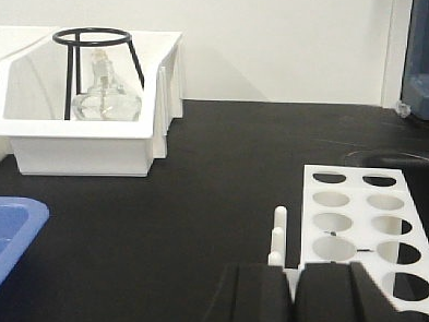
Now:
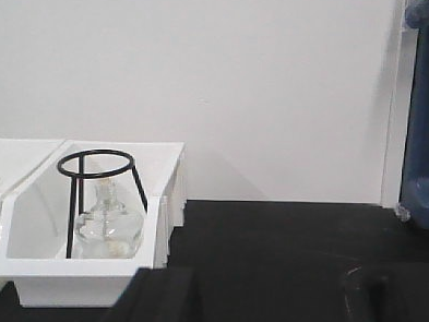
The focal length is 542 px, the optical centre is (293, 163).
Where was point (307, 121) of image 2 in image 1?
[307, 16]
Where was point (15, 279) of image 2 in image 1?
[13, 143]
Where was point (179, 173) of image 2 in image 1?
[177, 63]
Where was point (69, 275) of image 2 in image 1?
[68, 136]
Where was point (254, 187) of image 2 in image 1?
[254, 87]
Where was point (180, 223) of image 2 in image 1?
[179, 114]
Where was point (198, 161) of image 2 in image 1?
[196, 58]
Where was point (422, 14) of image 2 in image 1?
out of view
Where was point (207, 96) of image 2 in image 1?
out of view
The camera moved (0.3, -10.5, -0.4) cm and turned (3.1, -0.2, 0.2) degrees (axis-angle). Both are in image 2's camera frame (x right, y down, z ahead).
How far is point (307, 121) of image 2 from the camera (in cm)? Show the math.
Same point in image 1: (307, 16)
Lens distortion: small
With the camera's turn undone = (307, 16) rotated by (-3.1, 0.2, -0.2) degrees = (308, 47)
Disparity in y = 47 − 121 = -74 px
Pixels from centre = 47 − 163 = -116 px
Depth = (focal length × move down − pixels from centre × move ahead) ÷ disparity = (542 × (-10.5) − (-116) × (-0.4)) ÷ (-74) = (-5691 − 46.4) ÷ (-74) = -5737.4 ÷ (-74) = 77.5 cm
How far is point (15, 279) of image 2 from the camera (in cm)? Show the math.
Same point in image 1: (13, 143)
Lens distortion: small
With the camera's turn undone = (13, 143) rotated by (-3.1, 0.2, -0.2) degrees = (16, 173)
Disparity in y = 173 − 279 = -106 px
Pixels from centre = 173 − 163 = 10 px
Depth = (focal length × move down − pixels from centre × move ahead) ÷ disparity = (542 × (-10.5) − 10 × (-0.4)) ÷ (-106) = (-5691 − (-4)) ÷ (-106) = -5687 ÷ (-106) = 53.7 cm
